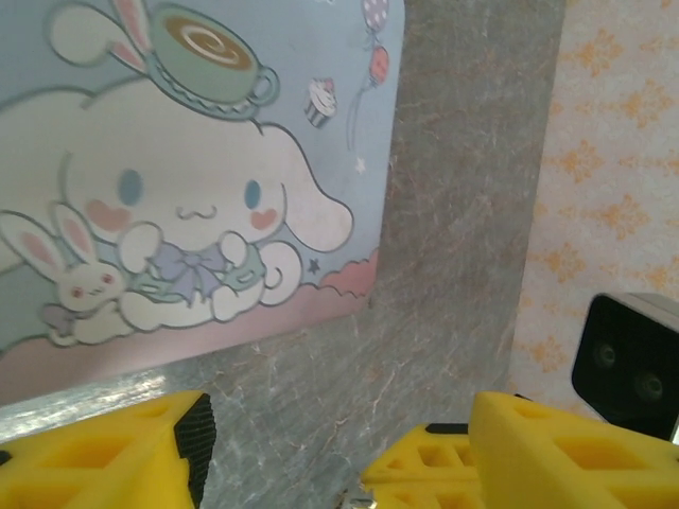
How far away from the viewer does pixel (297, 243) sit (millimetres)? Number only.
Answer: 138
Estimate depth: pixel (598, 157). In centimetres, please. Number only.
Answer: 56.1
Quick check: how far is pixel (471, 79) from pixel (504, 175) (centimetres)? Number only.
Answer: 13.5
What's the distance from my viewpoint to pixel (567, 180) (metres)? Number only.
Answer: 0.589
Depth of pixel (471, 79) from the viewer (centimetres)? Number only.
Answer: 36.5
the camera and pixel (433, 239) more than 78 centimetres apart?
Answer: no
